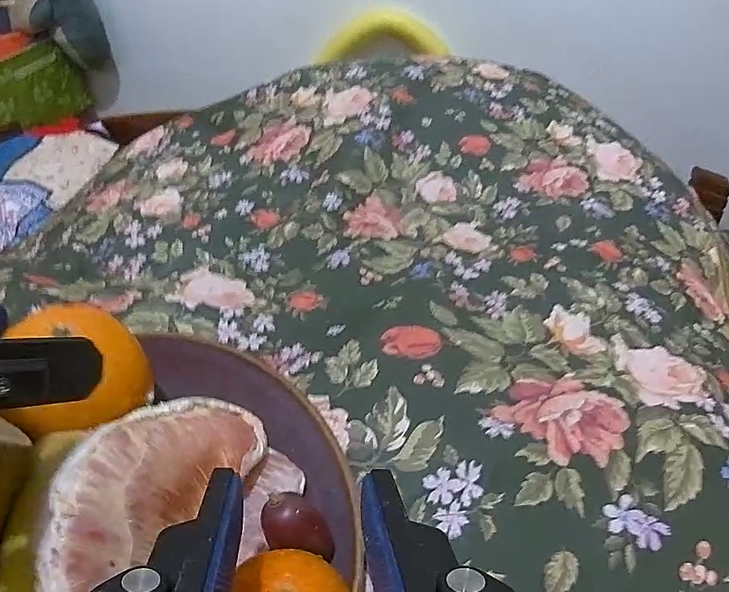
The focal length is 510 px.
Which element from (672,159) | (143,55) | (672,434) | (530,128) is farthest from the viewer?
(143,55)

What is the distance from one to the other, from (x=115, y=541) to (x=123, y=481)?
0.055 feet

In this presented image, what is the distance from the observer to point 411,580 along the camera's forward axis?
7.6 cm

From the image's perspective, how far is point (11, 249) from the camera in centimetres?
45.3

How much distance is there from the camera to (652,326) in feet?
0.87

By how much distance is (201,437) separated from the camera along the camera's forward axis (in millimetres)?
143

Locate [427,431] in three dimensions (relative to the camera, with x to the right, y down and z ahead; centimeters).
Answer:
(2.5, 5.1, 18.7)

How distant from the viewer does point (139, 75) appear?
1.41 metres

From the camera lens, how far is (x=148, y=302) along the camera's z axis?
26.3 centimetres

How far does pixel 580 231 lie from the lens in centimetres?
34.6

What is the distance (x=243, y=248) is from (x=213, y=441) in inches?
9.37

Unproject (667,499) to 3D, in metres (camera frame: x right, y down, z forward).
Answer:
(0.125, 0.075, 0.166)

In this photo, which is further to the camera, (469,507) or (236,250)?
(236,250)

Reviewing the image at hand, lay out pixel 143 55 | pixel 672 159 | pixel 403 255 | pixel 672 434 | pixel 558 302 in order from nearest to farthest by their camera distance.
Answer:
1. pixel 672 434
2. pixel 558 302
3. pixel 403 255
4. pixel 672 159
5. pixel 143 55

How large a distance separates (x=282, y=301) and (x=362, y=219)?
111mm

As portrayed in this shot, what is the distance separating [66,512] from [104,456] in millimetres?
21

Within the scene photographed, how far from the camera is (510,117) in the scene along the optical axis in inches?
18.17

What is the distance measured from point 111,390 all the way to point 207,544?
0.323 feet

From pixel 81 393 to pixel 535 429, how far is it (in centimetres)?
16.4

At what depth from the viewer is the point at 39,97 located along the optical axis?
1.23 meters

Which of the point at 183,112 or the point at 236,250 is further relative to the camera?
the point at 183,112

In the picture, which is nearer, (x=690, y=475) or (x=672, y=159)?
(x=690, y=475)

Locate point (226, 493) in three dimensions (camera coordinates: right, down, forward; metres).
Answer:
(-0.027, 0.039, 0.094)
